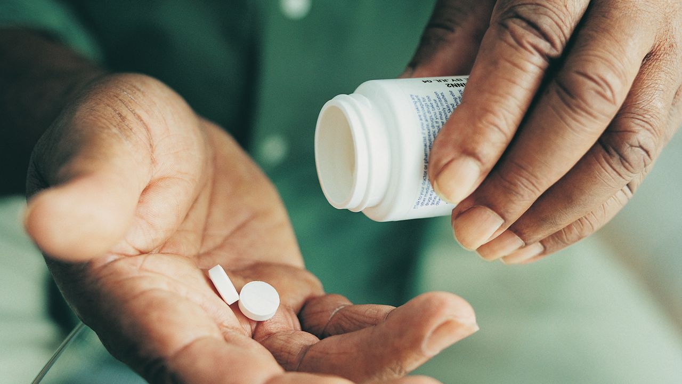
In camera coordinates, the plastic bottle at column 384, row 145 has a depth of 22.5 centimetres.
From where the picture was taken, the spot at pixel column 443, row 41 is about 26.9 centimetres away.
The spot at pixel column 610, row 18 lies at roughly 21.7 centimetres from the camera.
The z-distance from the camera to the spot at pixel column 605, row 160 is 22.7 centimetres.
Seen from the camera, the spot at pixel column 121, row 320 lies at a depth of 18.9 centimetres.
